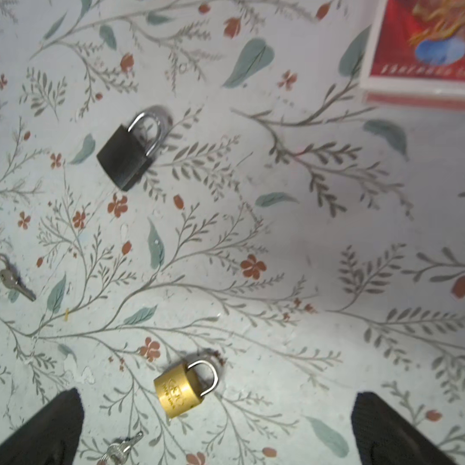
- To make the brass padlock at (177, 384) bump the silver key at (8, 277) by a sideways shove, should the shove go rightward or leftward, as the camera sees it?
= leftward
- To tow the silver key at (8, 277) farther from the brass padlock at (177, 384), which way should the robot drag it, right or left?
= left
